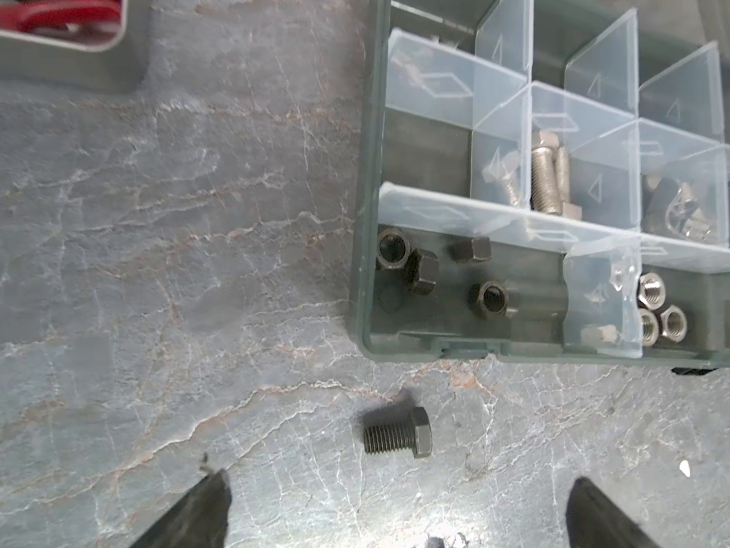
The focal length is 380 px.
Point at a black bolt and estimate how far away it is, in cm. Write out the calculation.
Pixel: (398, 435)
Edges: (363, 432), (430, 432)
Apparent size = 430 - 363 = 67 px
Actual size ≈ 3.4 cm
Distance from the camera = focal length * actual size / apparent size = 380 * 3.4 / 67 = 19.3 cm
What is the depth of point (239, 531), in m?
0.175
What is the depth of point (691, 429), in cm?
28.0
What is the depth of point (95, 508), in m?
0.158
